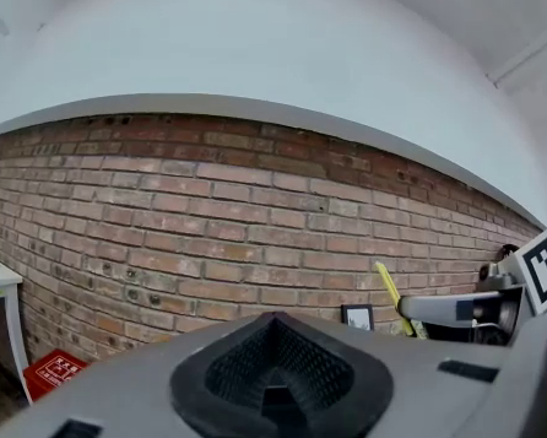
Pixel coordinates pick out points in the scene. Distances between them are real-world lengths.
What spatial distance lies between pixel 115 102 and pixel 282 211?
2.143ft

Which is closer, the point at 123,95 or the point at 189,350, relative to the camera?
the point at 189,350

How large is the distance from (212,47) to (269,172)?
0.465 metres

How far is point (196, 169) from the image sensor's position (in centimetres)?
53.8

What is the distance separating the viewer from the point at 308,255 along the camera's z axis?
1.803ft

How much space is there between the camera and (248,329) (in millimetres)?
92

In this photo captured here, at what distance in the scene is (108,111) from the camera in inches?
17.99

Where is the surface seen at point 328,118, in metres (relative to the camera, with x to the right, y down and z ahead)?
(0.159, -0.292, 0.486)

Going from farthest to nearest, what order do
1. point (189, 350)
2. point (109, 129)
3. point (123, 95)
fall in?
1. point (109, 129)
2. point (123, 95)
3. point (189, 350)

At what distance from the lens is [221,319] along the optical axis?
0.487 meters

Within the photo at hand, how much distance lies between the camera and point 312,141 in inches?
23.78

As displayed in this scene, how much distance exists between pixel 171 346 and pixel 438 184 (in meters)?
1.030

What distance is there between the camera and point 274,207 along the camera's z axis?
55.7 centimetres

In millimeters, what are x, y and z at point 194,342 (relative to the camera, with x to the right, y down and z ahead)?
(-37, 59, 75)

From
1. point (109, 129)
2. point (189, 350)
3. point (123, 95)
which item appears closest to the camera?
point (189, 350)

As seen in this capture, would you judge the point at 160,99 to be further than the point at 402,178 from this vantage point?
No

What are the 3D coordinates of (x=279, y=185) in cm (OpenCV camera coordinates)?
(1.7, -10.3, 56.7)

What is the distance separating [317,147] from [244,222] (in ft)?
1.161

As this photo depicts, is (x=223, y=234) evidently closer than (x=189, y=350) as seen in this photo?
No

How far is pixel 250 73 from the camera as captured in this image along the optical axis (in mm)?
452

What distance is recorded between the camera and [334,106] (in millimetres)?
474

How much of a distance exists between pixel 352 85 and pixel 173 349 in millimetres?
722

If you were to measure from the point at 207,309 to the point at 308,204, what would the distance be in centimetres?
43.8
